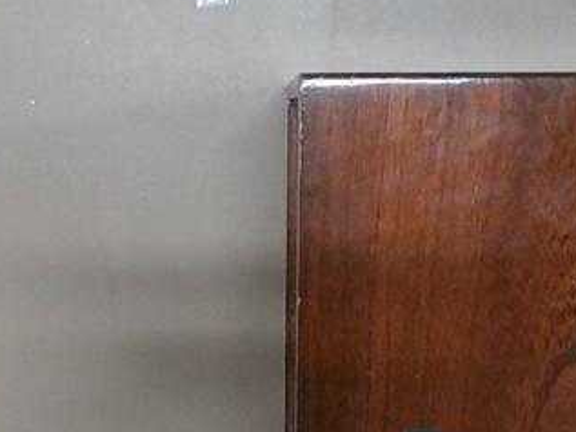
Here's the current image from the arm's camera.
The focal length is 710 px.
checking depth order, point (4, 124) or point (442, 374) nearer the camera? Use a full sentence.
When point (4, 124) and point (442, 374) are compared by distance to the camera, the closer is point (442, 374).
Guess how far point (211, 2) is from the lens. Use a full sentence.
Seen from the camera, point (211, 2) lies at a depth of 534 mm.
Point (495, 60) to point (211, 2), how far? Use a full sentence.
As the crow flies, point (495, 60) to point (211, 2) is 220 mm.
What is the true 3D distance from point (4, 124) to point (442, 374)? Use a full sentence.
A string stretched from point (4, 124) to point (442, 374) would measure 381 mm.
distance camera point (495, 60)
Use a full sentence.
From the lens, point (495, 60) is about 551 mm away.
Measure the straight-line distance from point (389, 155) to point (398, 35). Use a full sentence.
The real-world distance between point (389, 155) and point (398, 35) is approximately 227 mm.
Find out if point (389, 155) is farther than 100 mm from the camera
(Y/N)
Y
